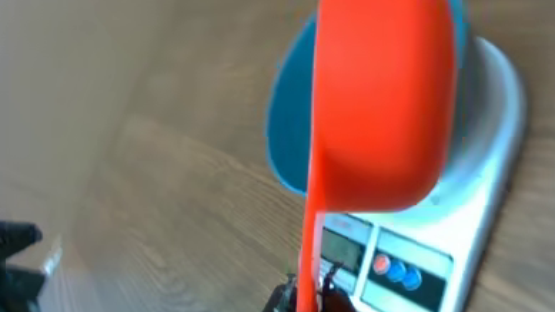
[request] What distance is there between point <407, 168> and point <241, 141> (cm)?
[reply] Best guess: 50.4 cm.
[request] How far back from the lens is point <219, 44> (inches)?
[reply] The camera is 30.0 in from point <219, 44>.
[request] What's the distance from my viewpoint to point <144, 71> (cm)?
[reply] The camera is 102.3 cm from point <144, 71>.
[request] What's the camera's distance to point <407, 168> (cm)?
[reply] Around 9.0 cm.
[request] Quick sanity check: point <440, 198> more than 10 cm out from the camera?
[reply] yes
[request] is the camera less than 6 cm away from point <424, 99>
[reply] no
